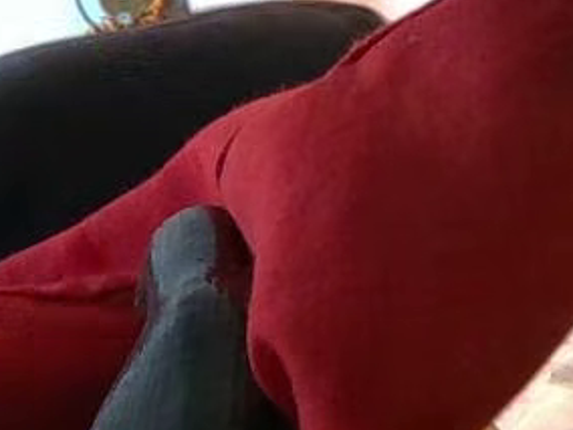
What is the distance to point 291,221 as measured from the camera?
0.205ft

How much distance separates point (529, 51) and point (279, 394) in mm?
30

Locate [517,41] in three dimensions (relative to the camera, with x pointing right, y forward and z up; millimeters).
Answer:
(16, 62, 13)

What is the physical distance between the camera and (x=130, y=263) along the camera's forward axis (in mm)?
106

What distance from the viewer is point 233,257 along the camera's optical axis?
2.72 inches

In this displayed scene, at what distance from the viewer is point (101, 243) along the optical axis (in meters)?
0.112

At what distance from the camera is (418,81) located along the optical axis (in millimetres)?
64

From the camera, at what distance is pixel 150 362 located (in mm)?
60

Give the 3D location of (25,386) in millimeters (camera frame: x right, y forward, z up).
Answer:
(-28, 83, -18)

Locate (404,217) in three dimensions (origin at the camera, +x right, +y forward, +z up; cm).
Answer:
(0.8, 5.9, 0.0)

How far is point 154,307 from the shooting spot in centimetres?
6.8

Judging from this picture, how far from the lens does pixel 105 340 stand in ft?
0.298

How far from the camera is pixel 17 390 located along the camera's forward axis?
82mm
